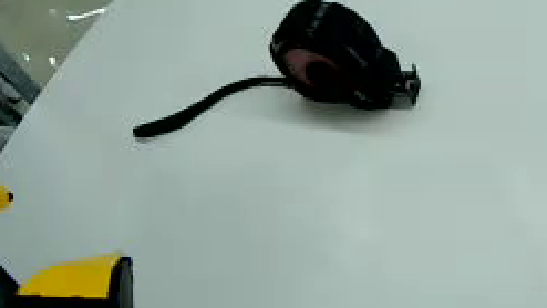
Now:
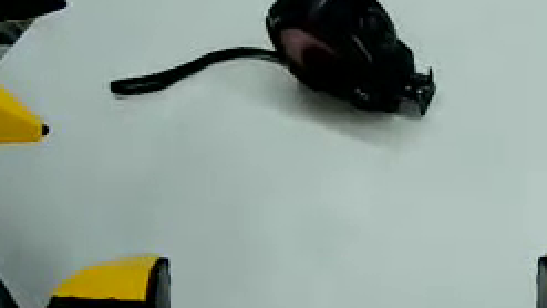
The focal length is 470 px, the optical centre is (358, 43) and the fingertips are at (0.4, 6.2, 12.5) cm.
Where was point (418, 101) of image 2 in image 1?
[408, 93]
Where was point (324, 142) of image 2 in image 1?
[333, 147]
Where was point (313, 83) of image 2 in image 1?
[317, 96]
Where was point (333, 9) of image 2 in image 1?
[326, 28]
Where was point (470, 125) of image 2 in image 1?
[460, 114]
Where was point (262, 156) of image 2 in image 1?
[283, 165]
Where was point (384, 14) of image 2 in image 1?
[368, 25]
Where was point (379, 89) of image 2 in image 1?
[374, 91]
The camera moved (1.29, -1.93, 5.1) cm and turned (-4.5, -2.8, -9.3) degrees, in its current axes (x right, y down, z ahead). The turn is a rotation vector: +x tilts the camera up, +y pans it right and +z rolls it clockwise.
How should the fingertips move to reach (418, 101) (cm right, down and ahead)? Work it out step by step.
Match in image 1: (408, 93)
Lens distortion: small
Without the rotation = (408, 93) rotated by (4.5, 2.8, 9.3) degrees = (425, 66)
Disparity in y = 66 - 101 = -35 px
Pixels from centre = 66 - 43 = 23 px
Depth = (focal length * move down - pixels from centre * move ahead) / disparity = (470 * (-1.93) - 23 * 5.1) / (-35) = (-907.1 - 117.3) / (-35) = -1024.4 / (-35) = 29.3 cm
Right of the camera = (x - centre x) * depth / focal length = (418 - 358) * 29.3 / 470 = 3.7 cm
Down from the camera = (y - centre y) * depth / focal length = (101 - 43) * 29.3 / 470 = 3.6 cm
Offset = (right, down, depth) - fingertips = (3.7, 3.6, 29.3) - (0.4, 6.2, 12.5) = (3.3, -2.6, 16.8) cm
Between the fingers? no
